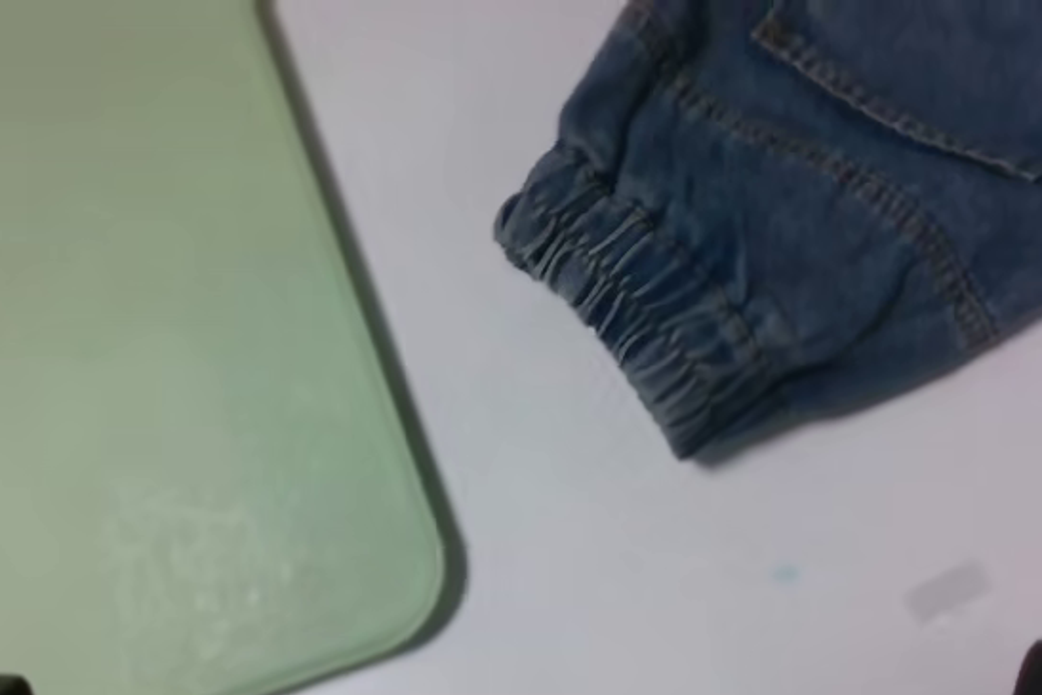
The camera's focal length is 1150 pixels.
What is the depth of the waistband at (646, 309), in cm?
39.2
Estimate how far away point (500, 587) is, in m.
0.433
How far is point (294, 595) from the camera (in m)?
0.439
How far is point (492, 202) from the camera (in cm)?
46.2
